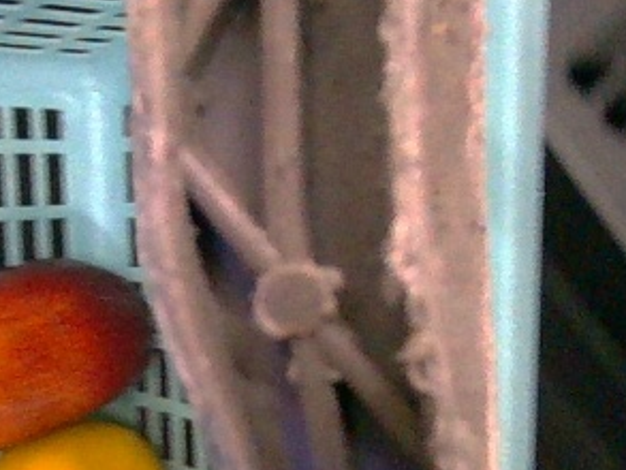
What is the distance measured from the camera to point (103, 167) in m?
0.345

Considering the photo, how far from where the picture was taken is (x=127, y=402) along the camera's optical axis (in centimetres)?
33.6

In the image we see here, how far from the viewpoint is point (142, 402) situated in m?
0.339

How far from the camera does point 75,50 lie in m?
0.327

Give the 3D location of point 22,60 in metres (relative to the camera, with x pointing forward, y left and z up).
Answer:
(0.329, 0.113, 0.068)

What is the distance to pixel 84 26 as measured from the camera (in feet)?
0.981

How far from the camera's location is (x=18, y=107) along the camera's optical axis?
336mm

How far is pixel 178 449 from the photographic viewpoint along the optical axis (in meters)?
0.339

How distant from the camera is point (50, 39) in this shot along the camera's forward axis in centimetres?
31.5

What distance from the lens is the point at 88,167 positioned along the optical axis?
346 millimetres
